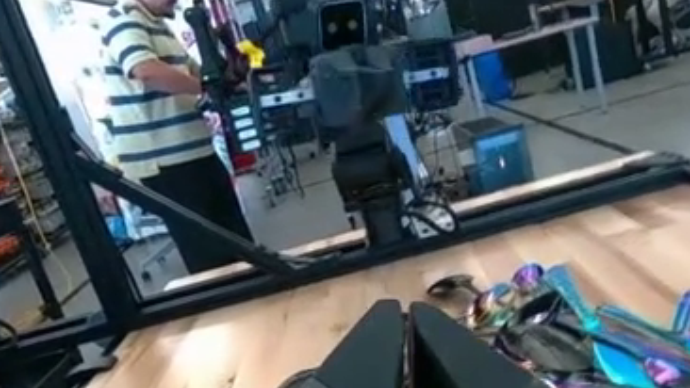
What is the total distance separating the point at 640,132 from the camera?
377.4cm

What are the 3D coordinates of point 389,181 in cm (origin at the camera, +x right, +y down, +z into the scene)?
(5.3, -1.4, 73.6)

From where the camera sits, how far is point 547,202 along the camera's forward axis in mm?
758

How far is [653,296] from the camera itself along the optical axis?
49.9 cm

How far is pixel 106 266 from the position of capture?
766mm

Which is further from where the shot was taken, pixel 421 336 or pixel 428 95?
pixel 428 95

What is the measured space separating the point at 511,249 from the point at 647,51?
5144 mm

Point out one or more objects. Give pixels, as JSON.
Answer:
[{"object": "striped shirt", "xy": [151, 108]}]

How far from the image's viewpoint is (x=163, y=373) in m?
0.624

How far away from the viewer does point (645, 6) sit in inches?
197.98

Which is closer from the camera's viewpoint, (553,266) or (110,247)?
(553,266)

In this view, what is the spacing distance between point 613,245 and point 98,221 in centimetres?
59.3

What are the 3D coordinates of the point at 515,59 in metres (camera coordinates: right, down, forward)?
(1.440, -1.133, 5.214)

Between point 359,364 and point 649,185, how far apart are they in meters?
0.757

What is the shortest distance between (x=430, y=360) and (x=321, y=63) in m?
0.448

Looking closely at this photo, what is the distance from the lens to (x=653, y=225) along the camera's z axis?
64.0 centimetres

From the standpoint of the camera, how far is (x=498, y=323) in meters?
0.509

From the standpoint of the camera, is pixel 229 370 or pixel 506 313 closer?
pixel 506 313
